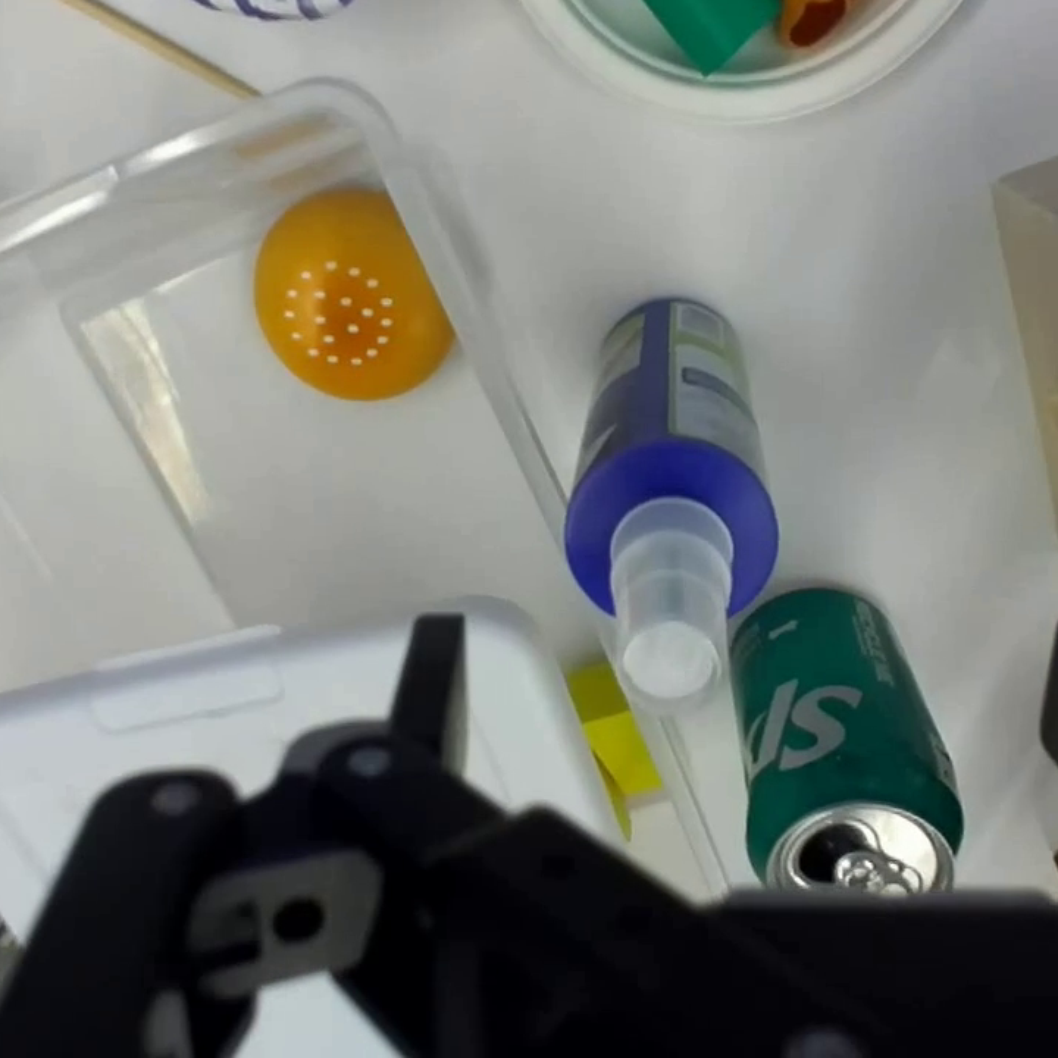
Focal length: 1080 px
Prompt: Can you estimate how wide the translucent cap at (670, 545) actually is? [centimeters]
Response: The translucent cap at (670, 545): about 2.2 centimeters.

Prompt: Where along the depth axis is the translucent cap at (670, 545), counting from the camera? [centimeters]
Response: Roughly 23.0 centimeters.

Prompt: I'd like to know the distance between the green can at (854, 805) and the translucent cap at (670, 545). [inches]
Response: Looks like 4.9 inches.

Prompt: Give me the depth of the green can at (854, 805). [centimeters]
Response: It's 30.7 centimeters away.

